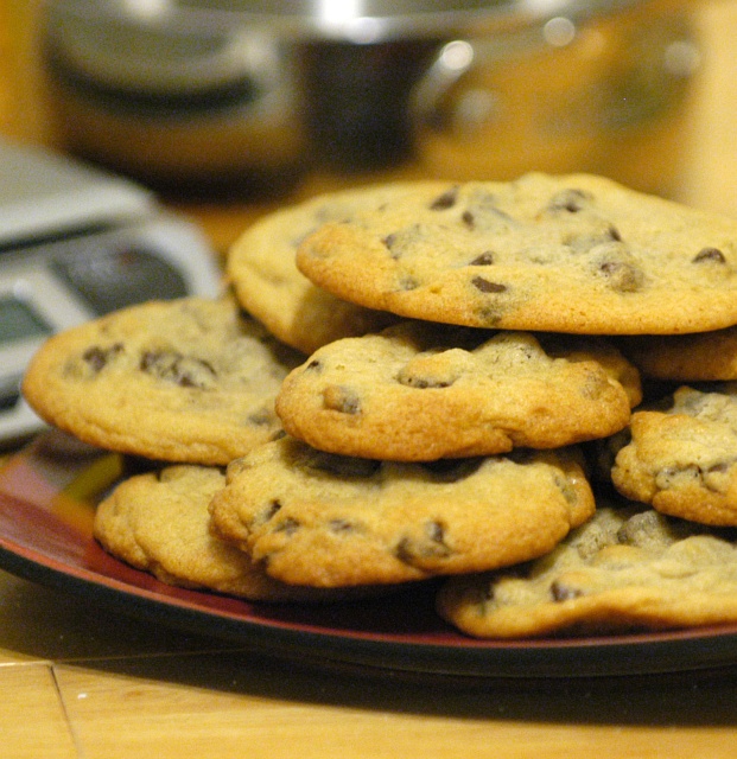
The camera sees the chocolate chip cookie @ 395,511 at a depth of 333 mm.
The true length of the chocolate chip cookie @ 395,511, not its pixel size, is 74 mm.
